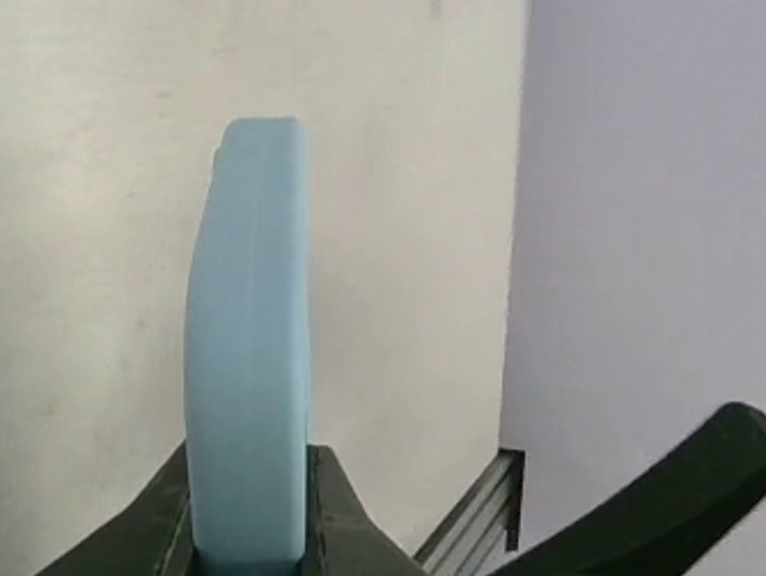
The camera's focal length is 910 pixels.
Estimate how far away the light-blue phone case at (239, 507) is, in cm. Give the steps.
Physical size ≈ 1.2 cm
Endpoints: (191, 507), (306, 507)
Apparent size = 306 - 191 = 115 px
Distance = focal length · physical size / apparent size = 910 · 1.2 / 115 = 9.5 cm
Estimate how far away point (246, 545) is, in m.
0.096
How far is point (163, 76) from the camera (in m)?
0.273
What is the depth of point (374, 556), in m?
0.095
